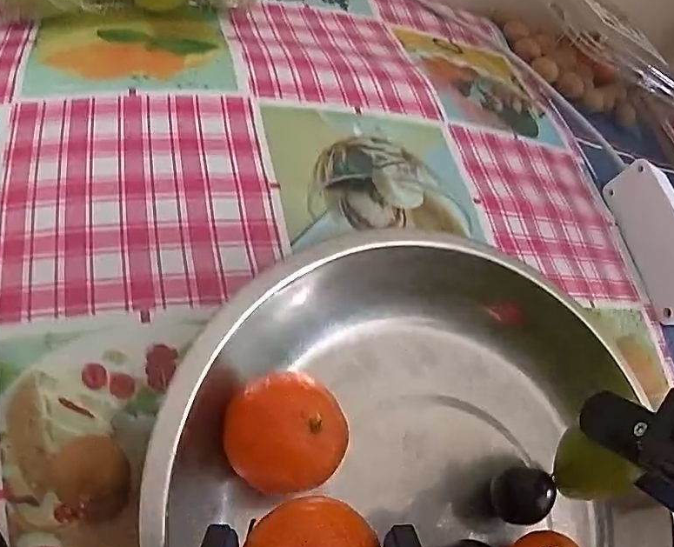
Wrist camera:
camera distance: the point at [543, 534] less than the point at [316, 228]? Write 1 for yes and 0 for no. 1
What's the z-distance of the point at [585, 111] from the camera? [centimetres] Roughly is fine. 45 cm
Say which is nearer to the lens: the point at [319, 374] or the point at [146, 116]. the point at [319, 374]
Estimate the camera's range to the point at [503, 123]. [centimetres] Roughly is fine. 36 cm
